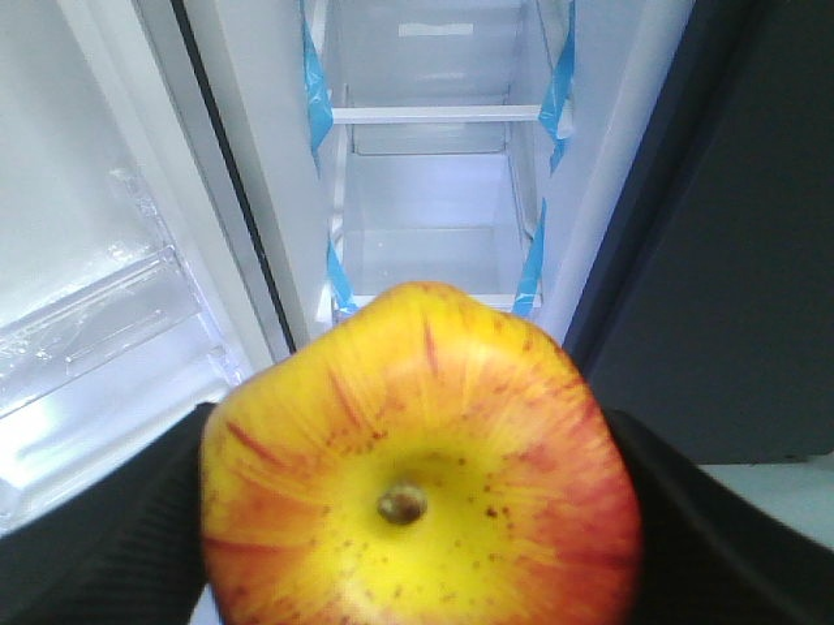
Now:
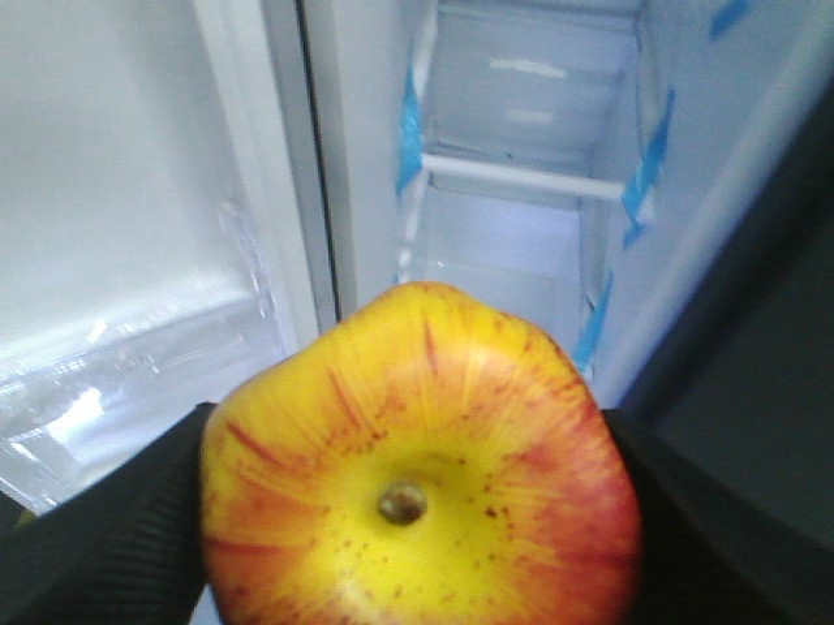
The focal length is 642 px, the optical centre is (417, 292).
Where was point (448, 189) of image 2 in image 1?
[371, 154]
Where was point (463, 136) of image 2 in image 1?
[377, 94]
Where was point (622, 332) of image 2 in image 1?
[563, 257]
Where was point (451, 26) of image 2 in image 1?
out of view
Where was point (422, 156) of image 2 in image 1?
[332, 110]
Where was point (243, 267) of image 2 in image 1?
[147, 236]
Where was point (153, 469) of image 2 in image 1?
on the gripper
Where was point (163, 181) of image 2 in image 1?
[35, 149]
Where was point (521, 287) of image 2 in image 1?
[463, 241]
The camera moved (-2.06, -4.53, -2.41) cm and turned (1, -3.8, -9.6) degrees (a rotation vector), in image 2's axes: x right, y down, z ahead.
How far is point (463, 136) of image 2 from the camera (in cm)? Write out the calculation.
In image 1: (377, 94)
Lens distortion: small
Without the rotation = (377, 94) rotated by (-1, 3.8, 9.6) degrees = (452, 106)
Shift in y = 106 - 136 = -30 px
Pixels from centre = 106 - 292 = -186 px
Depth = (focal length * move down - pixels from centre * move ahead) / shift = (642 * (-4.53) - (-186) * (-2.41)) / (-30) = (-2908.26 - 448.26) / (-30) = -3356.52 / (-30) = 111.9 cm
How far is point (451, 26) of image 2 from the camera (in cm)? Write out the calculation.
In image 1: out of view, so can't triangulate
Depth: about 98.3 cm
